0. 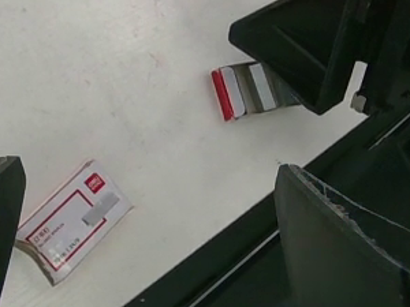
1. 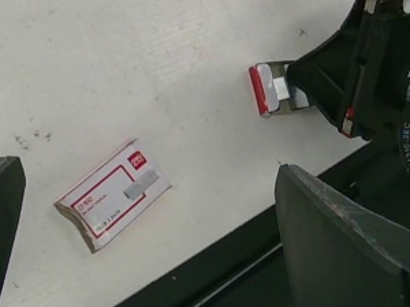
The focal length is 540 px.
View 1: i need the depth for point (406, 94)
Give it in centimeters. Relative to the camera, point (406, 94) sits at a depth of 31.2cm.
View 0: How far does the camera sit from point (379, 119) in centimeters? Measured from the camera, point (379, 119) is 47.3cm away.
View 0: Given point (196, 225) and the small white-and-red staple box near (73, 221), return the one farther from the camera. Of point (196, 225) and the small white-and-red staple box near (73, 221), the one with the larger depth is point (196, 225).
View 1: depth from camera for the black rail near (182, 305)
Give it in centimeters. The black rail near (182, 305) sits 36.4cm from the camera.
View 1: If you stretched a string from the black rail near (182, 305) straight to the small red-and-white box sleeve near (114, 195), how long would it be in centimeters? The segment joining the black rail near (182, 305) and the small red-and-white box sleeve near (114, 195) has a length of 8.8cm.
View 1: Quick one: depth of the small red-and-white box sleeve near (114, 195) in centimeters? As far as I can tell, the small red-and-white box sleeve near (114, 195) is 33.8cm from the camera.
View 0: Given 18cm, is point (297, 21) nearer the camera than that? No
